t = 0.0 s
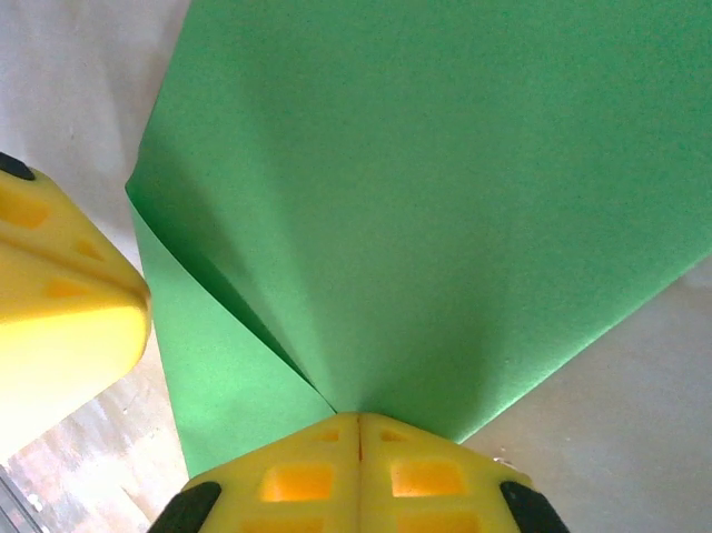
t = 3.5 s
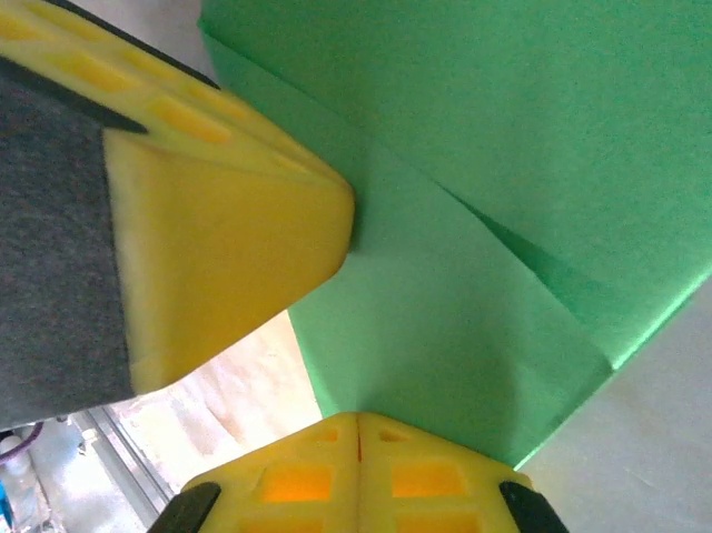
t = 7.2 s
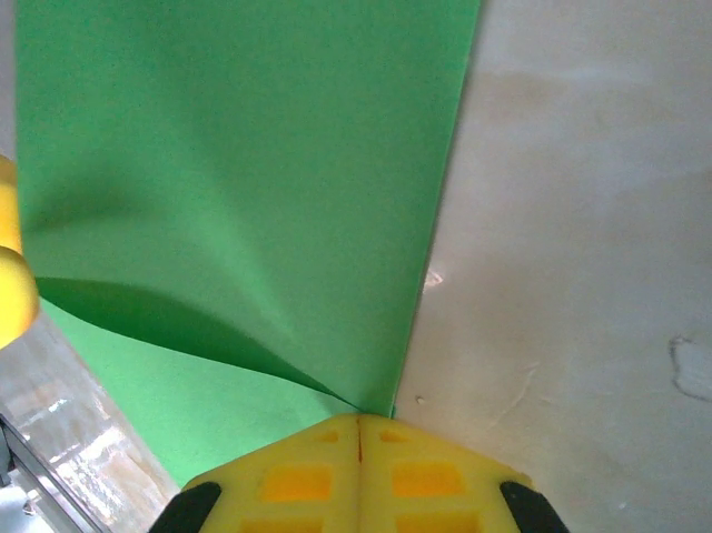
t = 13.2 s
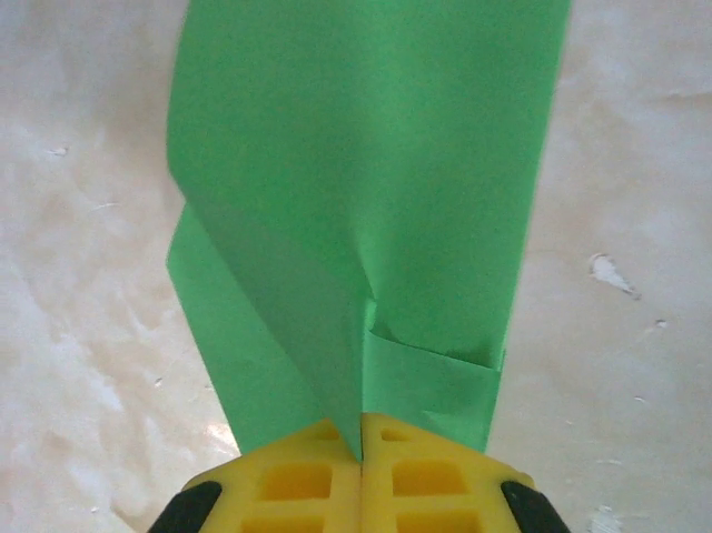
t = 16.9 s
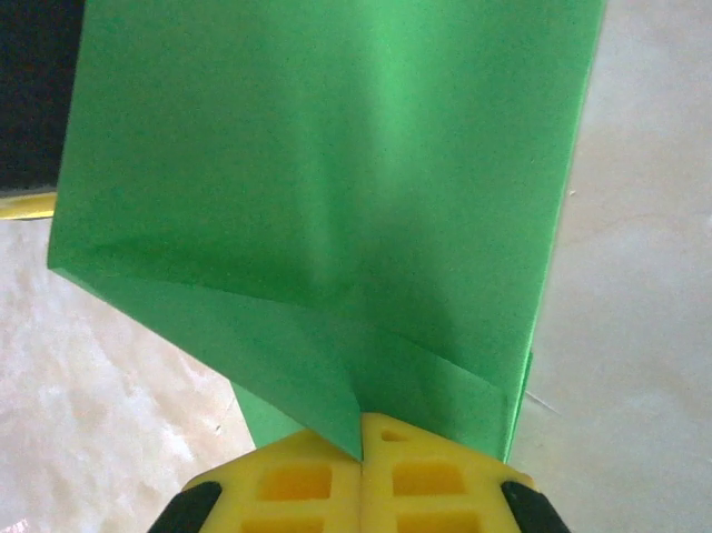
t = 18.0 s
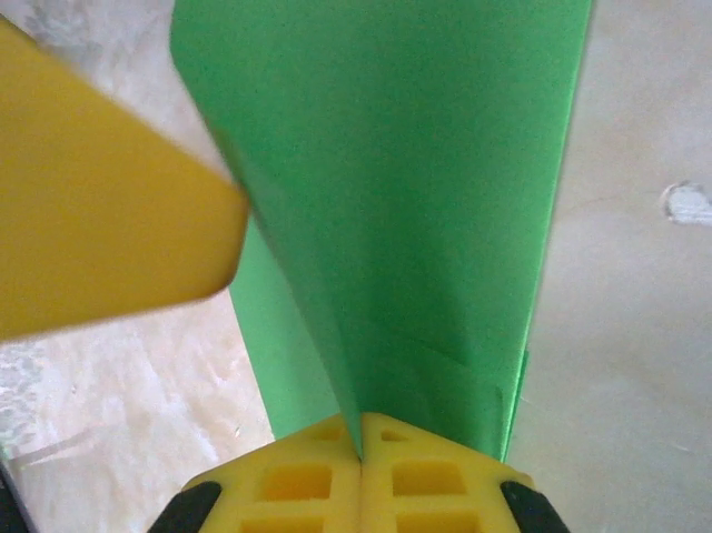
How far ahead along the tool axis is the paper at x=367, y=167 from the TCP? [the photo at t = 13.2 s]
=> 50 mm
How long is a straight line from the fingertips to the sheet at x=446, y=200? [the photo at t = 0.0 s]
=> 53 mm
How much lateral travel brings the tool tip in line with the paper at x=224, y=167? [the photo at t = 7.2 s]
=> Left 28 mm
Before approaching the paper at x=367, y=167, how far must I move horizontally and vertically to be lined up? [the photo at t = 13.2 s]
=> Right 3 mm, up 46 mm
